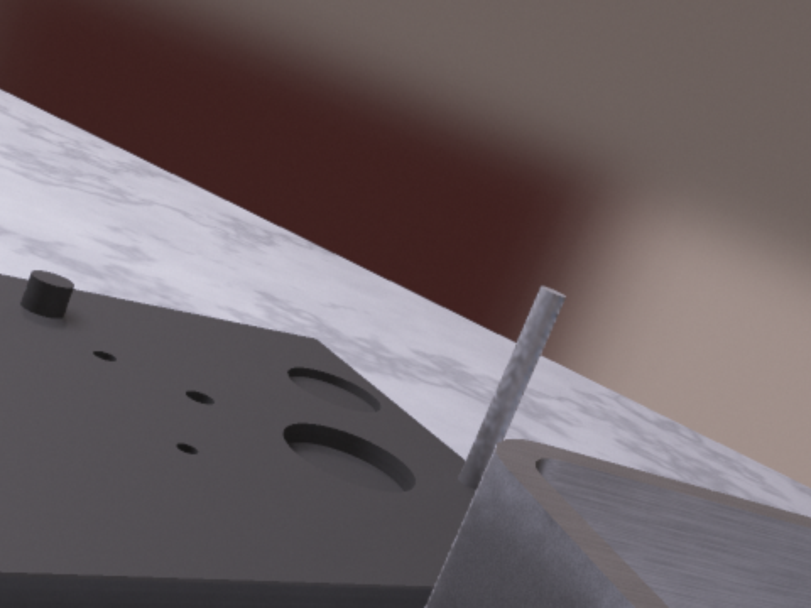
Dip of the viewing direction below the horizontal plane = 10 deg
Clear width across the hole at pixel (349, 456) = 38 mm
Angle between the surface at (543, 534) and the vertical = 0 deg
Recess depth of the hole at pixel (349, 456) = 6 mm
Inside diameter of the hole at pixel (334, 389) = 32 mm
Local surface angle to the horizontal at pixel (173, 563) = 0 deg
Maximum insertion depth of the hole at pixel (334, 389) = 3 mm
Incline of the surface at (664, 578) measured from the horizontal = 90 deg
